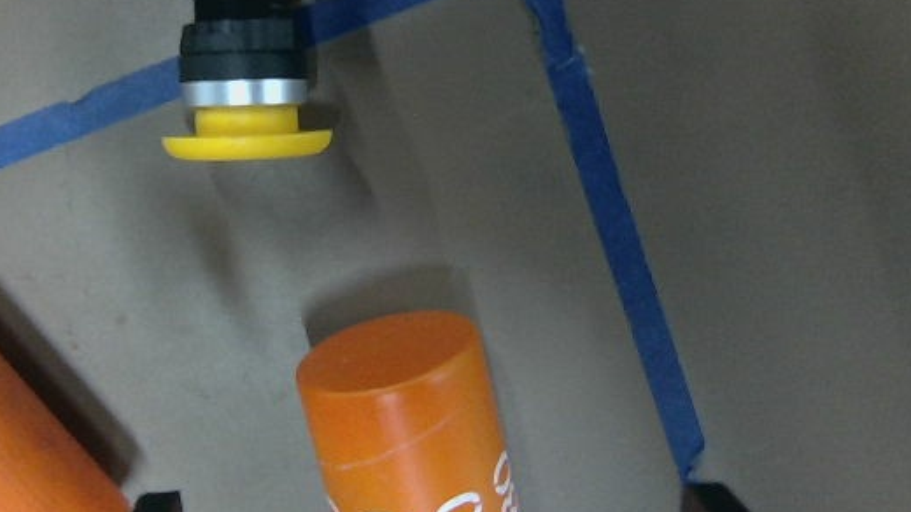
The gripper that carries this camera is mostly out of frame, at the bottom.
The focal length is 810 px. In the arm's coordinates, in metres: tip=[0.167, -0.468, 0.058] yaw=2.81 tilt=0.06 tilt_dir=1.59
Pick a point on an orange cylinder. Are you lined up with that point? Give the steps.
Orange cylinder: at (398, 395)
Spot straight below the gripper: (415, 453)
Gap right in the picture ≈ -0.004 m
Gap up in the picture ≈ 0.014 m
Picture right, in the arm's axes = (cos(yaw), sin(yaw)) = (cos(2.81), sin(2.81)) = (-0.946, 0.326)
Picture up, in the arm's axes = (-sin(yaw), cos(yaw)) = (-0.326, -0.946)
Move = gap right * picture right + gap up * picture up = -0.004 * (-0.946, 0.326) + 0.014 * (-0.326, -0.946) = (-0.001, -0.015) m
New position = tip + move = (0.167, -0.468) + (-0.001, -0.015) = (0.166, -0.483) m
Length of the move = sqrt((-0.001)^2 + (-0.015)^2) = 0.015 m
Lined up (within 0.02 m)? 0.015 < 0.02, so yes
